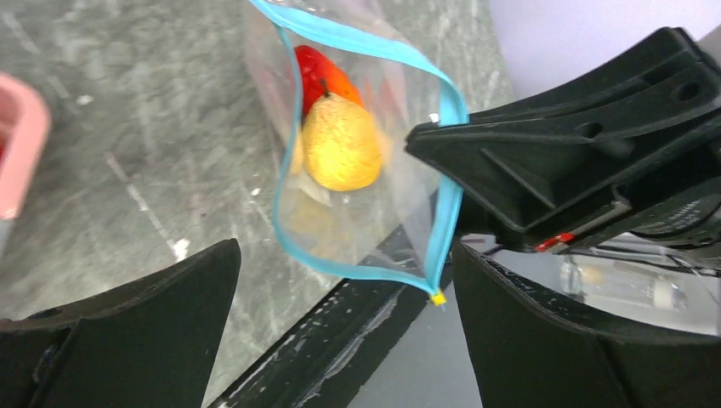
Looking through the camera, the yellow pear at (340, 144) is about 281 mm away.
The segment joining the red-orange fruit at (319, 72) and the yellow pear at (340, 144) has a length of 72 mm.
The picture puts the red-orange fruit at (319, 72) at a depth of 306 mm.
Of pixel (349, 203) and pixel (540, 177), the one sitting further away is pixel (349, 203).
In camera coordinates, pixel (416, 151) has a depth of 185 mm.
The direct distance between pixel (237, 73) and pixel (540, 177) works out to 267 mm.
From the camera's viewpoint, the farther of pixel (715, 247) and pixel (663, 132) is pixel (715, 247).
